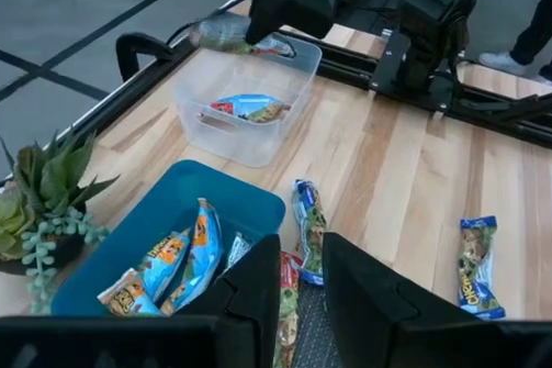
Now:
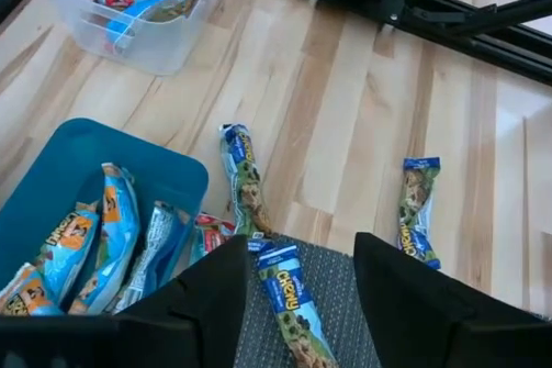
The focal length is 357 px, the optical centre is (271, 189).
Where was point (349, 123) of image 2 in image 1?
[406, 188]
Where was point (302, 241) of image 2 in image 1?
hidden
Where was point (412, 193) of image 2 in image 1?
[470, 248]
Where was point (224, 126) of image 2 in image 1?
[296, 181]
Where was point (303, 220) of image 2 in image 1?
hidden
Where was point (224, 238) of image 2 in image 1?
[293, 271]
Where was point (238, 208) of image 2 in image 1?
[307, 245]
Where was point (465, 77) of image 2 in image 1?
[516, 156]
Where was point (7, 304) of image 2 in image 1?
[114, 296]
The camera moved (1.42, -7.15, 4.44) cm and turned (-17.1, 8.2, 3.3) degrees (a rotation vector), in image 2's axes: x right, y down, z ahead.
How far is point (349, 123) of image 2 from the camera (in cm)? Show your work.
Same point in image 1: (406, 188)
Lens distortion: small
With the camera's turn undone = (406, 188) rotated by (17.1, -8.2, -3.3) degrees = (352, 74)
Shift in y = 74 - 123 = -49 px
Pixels from centre = 74 - 189 = -115 px
Depth = (focal length × move down - pixels from centre × move ahead) / shift = (357 × (-7.15) - (-115) × 4.44) / (-49) = (-2552.55 - (-510.6)) / (-49) = -2041.95 / (-49) = 41.7 cm
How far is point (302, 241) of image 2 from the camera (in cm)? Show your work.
Same point in image 1: hidden, so can't triangulate
Depth ≈ 34.8 cm
